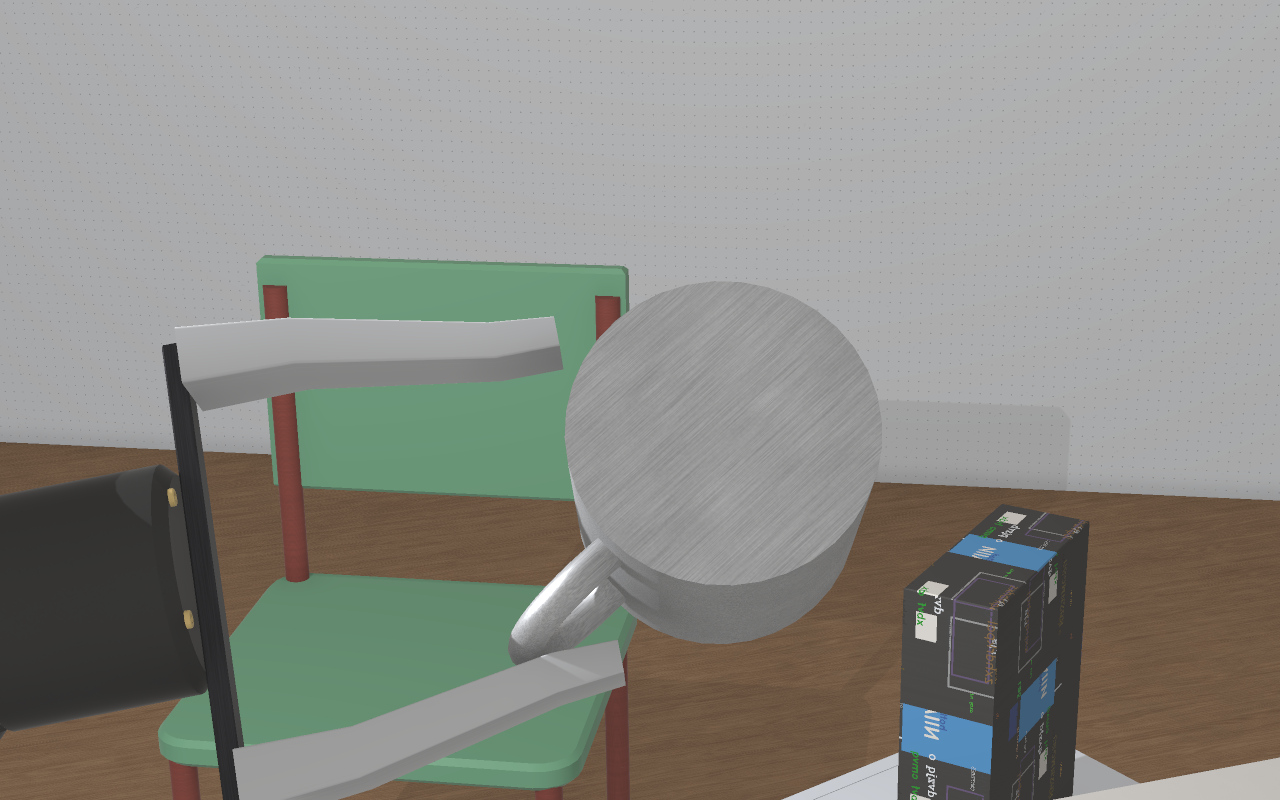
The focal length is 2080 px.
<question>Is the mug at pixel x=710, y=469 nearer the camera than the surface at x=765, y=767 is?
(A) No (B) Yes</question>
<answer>(B)</answer>
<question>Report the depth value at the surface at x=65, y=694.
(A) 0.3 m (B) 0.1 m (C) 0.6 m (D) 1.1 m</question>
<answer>(C)</answer>
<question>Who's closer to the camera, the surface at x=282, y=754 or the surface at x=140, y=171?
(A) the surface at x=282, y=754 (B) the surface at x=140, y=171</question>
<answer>(A)</answer>
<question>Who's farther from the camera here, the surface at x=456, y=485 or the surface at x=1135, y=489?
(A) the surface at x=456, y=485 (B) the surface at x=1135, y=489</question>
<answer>(B)</answer>
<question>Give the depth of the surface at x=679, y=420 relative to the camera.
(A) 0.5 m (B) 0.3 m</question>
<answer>(A)</answer>
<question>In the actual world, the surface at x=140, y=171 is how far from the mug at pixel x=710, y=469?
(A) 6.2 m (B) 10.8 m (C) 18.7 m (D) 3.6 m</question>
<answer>(D)</answer>
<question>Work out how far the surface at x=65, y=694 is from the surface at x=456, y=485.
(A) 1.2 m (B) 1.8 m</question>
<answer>(B)</answer>
